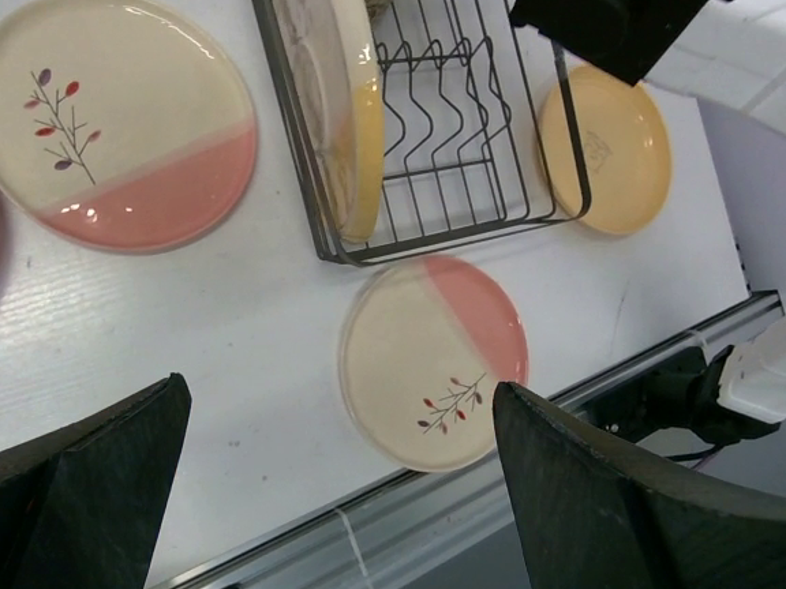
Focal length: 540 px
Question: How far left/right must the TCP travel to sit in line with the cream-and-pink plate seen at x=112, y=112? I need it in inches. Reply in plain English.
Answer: 7.8 inches left, approximately.

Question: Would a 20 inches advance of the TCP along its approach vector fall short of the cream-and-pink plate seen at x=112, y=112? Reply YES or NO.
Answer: NO

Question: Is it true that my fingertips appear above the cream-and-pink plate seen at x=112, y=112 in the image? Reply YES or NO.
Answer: NO.

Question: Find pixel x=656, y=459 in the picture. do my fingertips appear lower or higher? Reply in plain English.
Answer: In the picture, the fingertips appear higher than pixel x=656, y=459.

